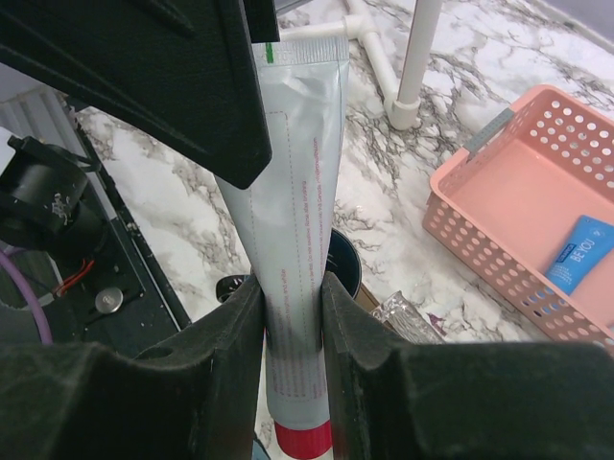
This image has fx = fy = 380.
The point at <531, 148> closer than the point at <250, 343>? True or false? False
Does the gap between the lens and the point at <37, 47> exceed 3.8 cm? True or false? True
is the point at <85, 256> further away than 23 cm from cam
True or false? True
